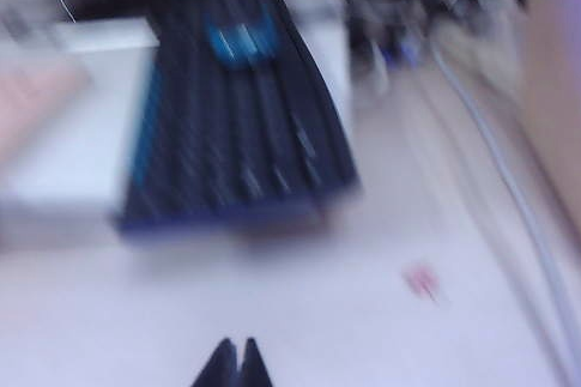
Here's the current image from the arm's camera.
Tell me: which way should the gripper move sideways to avoid the keyboard at pixel (240, 126), left or right?
(A) left
(B) right
Answer: B
Along the gripper's pointing axis, does a displacement of 20 in leave the fingertips short of the plane level with the keyboard at pixel (240, 126)?
(A) No
(B) Yes
Answer: A
